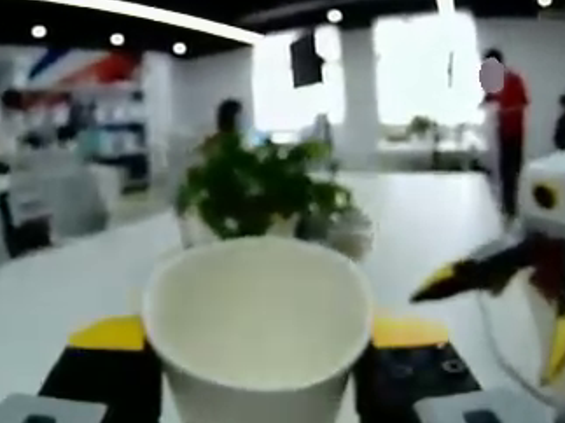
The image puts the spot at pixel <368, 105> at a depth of 525 cm.
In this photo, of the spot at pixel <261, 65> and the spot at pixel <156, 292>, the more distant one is the spot at pixel <261, 65>.
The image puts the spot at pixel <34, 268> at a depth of 81 cm.
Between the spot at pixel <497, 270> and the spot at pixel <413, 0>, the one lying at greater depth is the spot at pixel <413, 0>.
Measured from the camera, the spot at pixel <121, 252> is 95 cm away.
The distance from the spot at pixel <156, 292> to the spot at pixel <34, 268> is 94 cm.
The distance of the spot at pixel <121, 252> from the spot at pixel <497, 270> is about 91 cm.
